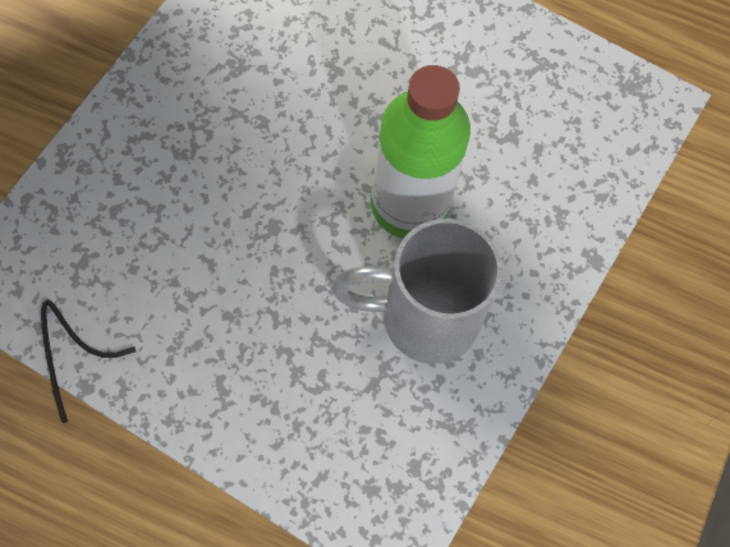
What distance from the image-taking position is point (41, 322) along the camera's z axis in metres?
0.774

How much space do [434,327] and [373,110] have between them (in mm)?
208

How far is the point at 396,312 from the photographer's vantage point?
29.01 inches

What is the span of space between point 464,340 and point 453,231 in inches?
2.83

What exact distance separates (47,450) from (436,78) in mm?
343

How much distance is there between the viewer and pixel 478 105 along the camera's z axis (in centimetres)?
85.9

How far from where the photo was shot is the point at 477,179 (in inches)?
32.91

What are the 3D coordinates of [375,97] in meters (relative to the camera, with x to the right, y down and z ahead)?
(0.007, -0.129, 0.857)

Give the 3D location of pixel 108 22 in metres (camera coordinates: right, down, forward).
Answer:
(-0.193, -0.189, 0.870)

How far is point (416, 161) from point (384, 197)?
2.72 inches

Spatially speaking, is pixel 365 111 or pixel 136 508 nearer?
pixel 136 508

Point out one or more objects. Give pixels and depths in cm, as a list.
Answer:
- bottle (419, 152): 70.8 cm
- mug (436, 280): 80.0 cm

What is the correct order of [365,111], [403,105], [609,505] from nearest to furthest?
[403,105] → [609,505] → [365,111]

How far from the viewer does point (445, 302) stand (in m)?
0.794

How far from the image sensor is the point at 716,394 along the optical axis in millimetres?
785

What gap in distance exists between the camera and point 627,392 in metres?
0.782

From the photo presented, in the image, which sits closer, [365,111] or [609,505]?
[609,505]

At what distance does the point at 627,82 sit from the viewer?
873mm
